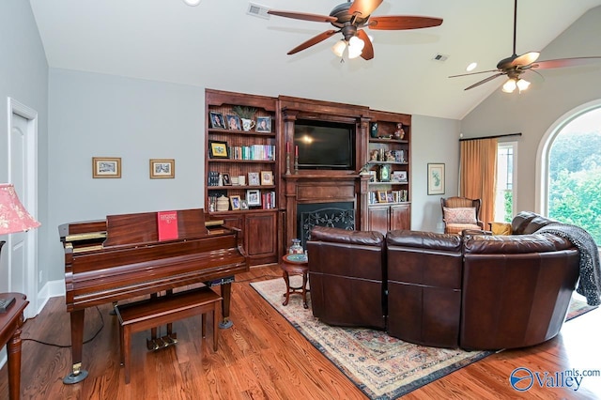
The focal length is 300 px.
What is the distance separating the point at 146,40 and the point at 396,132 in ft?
16.1

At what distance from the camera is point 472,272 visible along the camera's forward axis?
7.57 ft

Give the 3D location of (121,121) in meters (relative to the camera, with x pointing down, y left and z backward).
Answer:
(-1.03, 2.35, -3.97)

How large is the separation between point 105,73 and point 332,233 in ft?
11.7

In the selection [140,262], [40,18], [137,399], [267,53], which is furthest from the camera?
[267,53]

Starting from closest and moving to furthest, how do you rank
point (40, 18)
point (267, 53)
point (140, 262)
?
point (140, 262), point (40, 18), point (267, 53)

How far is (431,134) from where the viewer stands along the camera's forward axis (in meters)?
6.91

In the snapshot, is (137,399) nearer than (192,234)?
Yes

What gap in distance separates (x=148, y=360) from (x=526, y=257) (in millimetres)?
3021

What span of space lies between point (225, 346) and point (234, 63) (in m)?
3.58

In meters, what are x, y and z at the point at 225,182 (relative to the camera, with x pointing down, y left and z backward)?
(-0.28, 1.19, -4.84)

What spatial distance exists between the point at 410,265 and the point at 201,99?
3.71 meters

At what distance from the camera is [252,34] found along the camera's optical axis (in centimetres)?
385

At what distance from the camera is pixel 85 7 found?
3.15 meters

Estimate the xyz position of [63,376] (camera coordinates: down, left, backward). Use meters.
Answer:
(1.27, 1.70, -2.17)

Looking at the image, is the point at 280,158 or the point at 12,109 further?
the point at 280,158

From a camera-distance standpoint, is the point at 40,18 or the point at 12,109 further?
the point at 40,18

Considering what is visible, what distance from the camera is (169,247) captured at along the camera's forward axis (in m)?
2.45

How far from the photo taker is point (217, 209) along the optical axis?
4.72 metres

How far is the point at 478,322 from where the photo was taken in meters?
2.38

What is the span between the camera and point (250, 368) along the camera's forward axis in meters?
2.29

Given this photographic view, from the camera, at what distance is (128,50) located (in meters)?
3.68

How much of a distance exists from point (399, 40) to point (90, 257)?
4679 mm
